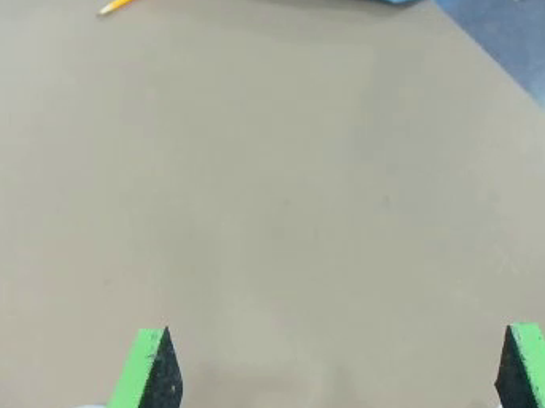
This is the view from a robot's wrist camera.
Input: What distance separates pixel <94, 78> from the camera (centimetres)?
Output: 52.8 cm
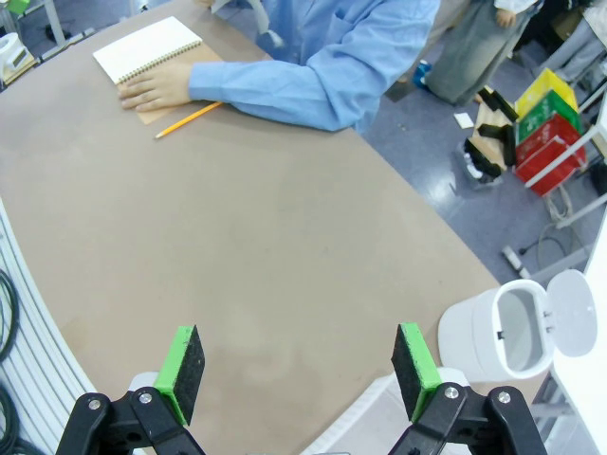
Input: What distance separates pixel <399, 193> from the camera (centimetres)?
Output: 58.1 cm
